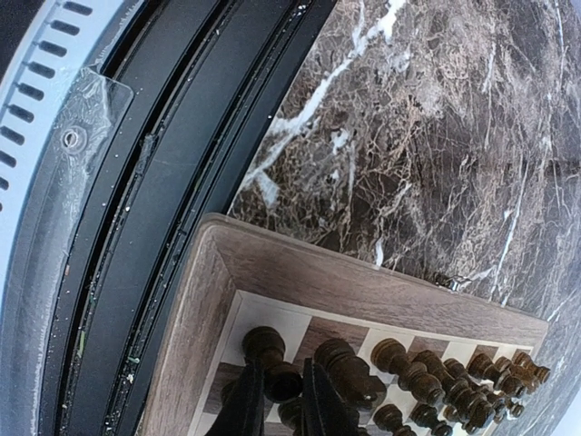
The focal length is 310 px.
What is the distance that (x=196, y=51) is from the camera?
11.9 cm

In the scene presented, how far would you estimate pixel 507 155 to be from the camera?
17.5 centimetres

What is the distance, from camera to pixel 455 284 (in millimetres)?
159

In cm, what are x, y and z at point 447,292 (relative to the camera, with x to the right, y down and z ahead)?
(8.7, 3.9, 14.5)

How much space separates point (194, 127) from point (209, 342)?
88mm

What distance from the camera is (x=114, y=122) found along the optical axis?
11.3 centimetres

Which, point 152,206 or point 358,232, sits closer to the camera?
point 152,206

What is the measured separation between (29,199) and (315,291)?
132mm

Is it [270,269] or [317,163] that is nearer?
[270,269]

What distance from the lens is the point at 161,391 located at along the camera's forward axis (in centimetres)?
11.1

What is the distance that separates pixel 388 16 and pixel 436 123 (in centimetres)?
6.6

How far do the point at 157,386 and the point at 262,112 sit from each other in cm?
12.7

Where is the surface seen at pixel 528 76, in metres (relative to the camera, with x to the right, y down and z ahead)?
(0.195, -0.112, 0.175)

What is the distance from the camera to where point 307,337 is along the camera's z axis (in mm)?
124

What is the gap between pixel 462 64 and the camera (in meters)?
0.15

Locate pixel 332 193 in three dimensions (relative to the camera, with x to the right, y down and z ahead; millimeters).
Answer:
(24, -12, 145)

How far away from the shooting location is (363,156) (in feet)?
0.48

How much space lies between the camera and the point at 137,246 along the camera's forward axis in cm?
12.5

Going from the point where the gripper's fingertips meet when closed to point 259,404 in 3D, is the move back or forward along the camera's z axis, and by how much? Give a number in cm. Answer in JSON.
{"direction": "back", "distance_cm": 2.5}

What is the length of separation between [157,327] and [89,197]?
67mm

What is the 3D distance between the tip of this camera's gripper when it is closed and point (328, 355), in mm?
32

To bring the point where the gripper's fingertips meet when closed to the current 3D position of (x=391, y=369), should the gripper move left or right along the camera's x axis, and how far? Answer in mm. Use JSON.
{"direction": "right", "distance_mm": 49}

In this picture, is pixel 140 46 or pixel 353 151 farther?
pixel 353 151

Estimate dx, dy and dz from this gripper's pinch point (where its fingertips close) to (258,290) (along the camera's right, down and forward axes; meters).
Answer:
(-0.009, -0.025, 0.022)

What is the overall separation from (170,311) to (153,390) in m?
0.04
